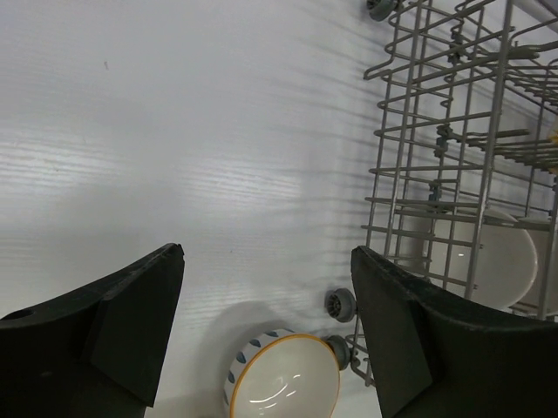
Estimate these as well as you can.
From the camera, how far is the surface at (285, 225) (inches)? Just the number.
13.6
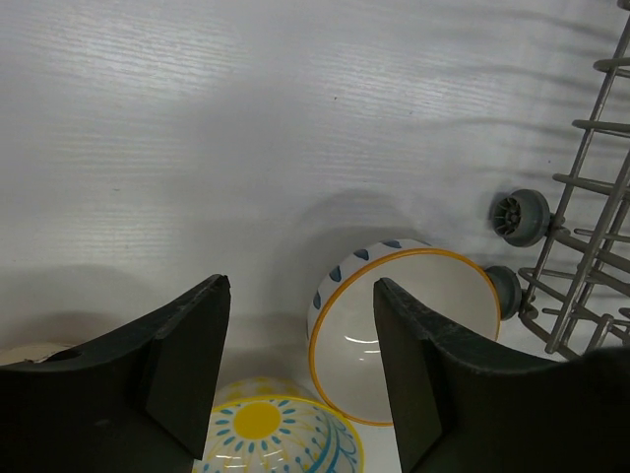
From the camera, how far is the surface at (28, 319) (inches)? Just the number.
8.3
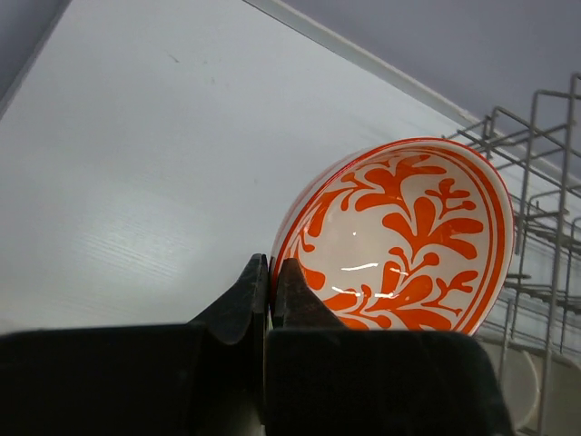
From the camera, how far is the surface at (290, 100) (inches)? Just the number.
19.6
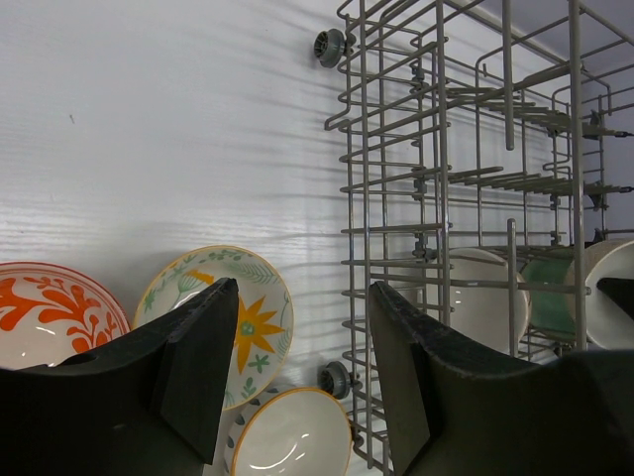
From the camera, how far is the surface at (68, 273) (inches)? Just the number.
9.0
